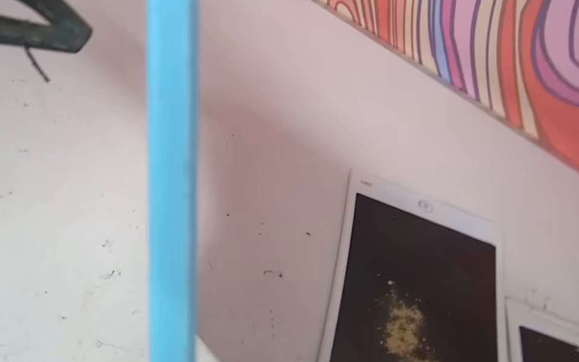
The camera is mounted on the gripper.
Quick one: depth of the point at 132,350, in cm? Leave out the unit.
31.0

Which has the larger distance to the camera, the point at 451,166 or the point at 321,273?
point at 451,166

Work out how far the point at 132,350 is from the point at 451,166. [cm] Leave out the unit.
40.2

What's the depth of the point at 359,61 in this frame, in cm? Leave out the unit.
58.5

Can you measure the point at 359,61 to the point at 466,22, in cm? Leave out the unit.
12.5

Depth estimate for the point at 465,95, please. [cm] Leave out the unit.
60.9

